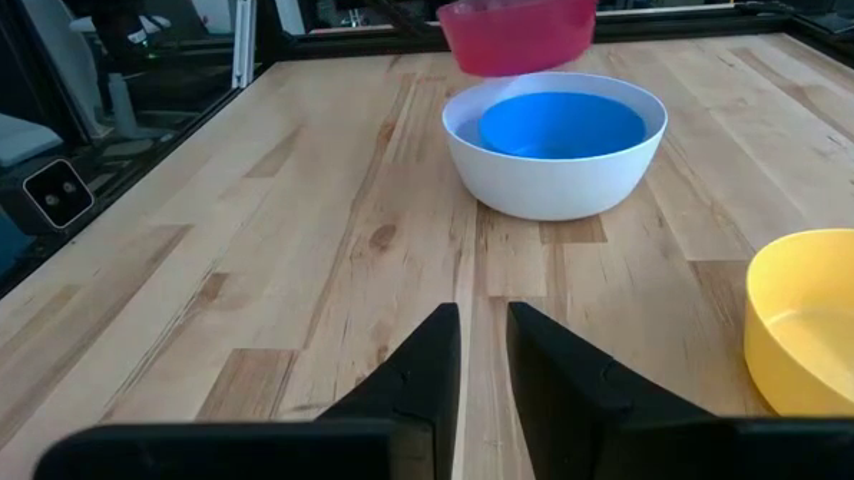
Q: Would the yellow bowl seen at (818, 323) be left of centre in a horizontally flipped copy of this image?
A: yes
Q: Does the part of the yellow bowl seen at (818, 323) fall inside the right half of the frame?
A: yes
